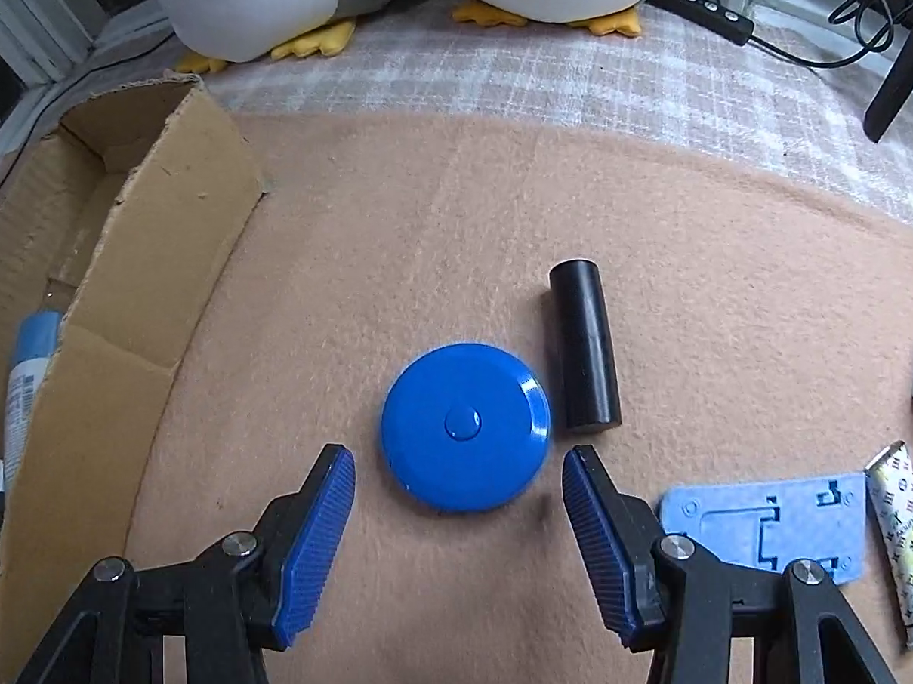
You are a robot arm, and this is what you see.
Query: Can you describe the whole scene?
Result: Several small items lie on a tan, felt-like surface, including a round blue object and a black cylinder, with gripper fingers in the foreground. An open cardboard box is on the left, and a checked cloth lies at the back. The lower parts of two white objects with yellow feet show at the top.
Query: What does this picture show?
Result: It shows a gripper's view of a tabletop with a few small objects on it.
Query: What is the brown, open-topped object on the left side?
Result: It is a cardboard box.
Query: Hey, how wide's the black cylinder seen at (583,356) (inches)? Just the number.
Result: 0.6
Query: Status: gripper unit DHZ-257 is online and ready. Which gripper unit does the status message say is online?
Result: DHZ-257
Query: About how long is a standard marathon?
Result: About 42 kilometres
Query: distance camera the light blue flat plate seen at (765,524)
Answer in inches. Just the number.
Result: 4.3
